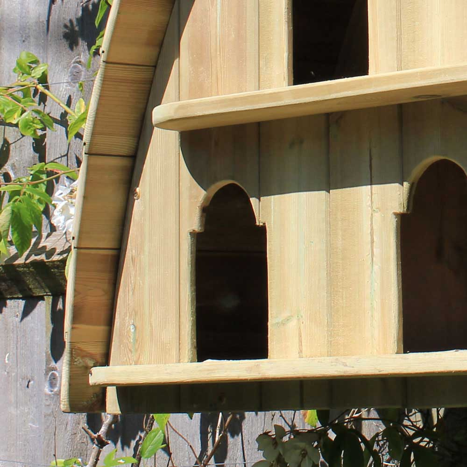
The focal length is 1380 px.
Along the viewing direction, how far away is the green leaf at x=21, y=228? roughly 1.53 metres
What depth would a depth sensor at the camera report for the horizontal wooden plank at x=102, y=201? roughly 1.24 metres
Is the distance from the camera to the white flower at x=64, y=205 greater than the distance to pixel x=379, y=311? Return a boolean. true
